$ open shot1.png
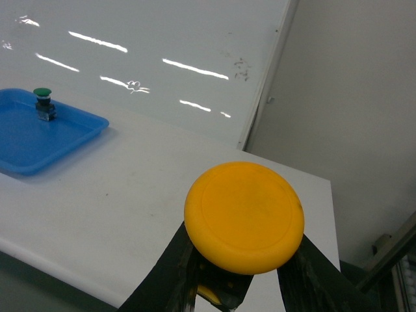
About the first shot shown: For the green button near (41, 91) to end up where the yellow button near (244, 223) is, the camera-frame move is 42.1cm to the right, 19.0cm down and 55.6cm back.
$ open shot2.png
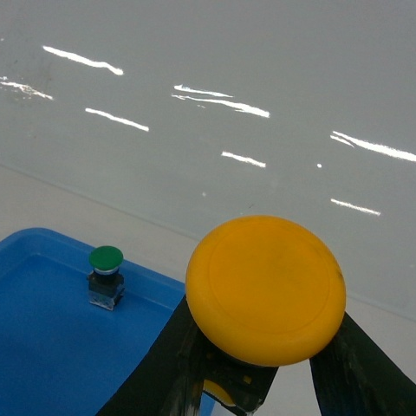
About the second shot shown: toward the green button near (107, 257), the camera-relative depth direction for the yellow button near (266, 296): farther
